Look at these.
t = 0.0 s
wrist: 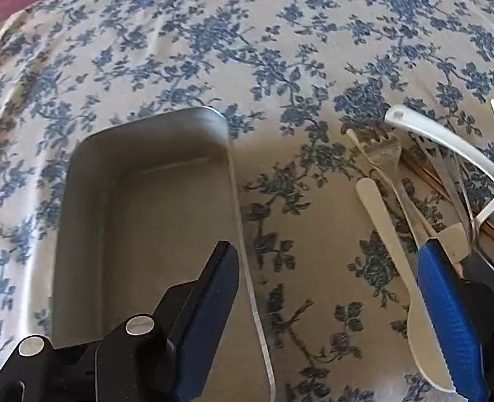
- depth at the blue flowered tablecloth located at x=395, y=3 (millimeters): 388
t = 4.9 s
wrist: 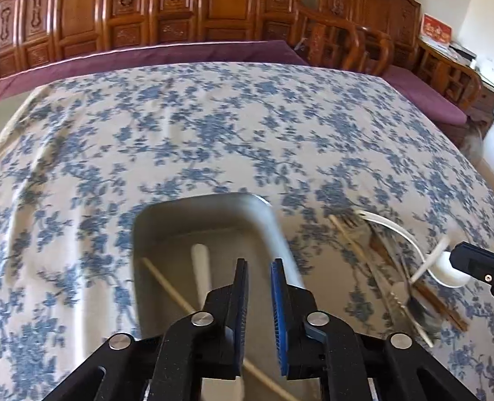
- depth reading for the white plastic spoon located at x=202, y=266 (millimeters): 238
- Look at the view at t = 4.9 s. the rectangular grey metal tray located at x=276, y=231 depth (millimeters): 224
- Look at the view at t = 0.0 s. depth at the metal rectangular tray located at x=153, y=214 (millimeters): 288
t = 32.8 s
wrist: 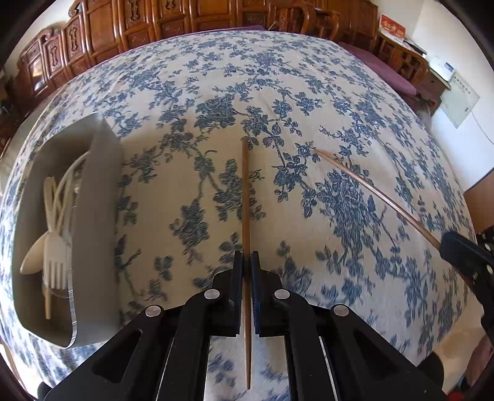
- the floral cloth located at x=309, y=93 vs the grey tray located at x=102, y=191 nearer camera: grey tray
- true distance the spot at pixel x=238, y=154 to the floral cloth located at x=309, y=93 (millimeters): 160
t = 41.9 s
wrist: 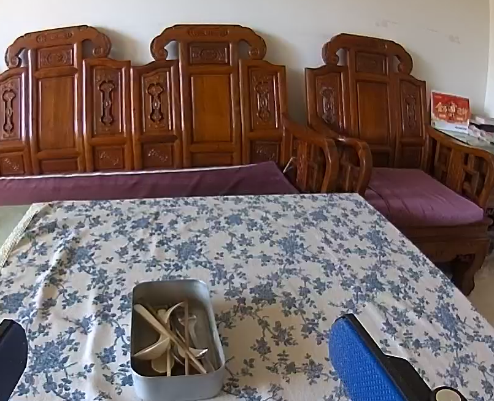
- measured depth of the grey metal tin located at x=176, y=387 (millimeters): 420
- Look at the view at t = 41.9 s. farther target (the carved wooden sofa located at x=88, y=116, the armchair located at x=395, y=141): armchair
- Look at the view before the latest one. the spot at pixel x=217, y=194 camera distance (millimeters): 153
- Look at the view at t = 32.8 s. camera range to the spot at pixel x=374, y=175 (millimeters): 169
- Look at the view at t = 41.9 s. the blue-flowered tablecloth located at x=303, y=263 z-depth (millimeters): 775
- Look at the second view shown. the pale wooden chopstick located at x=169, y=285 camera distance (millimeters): 215
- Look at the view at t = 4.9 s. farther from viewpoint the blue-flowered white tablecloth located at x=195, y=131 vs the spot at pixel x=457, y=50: spot at pixel x=457, y=50
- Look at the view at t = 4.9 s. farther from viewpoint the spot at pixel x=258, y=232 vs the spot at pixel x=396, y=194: spot at pixel x=396, y=194
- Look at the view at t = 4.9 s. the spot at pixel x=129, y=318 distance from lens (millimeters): 203
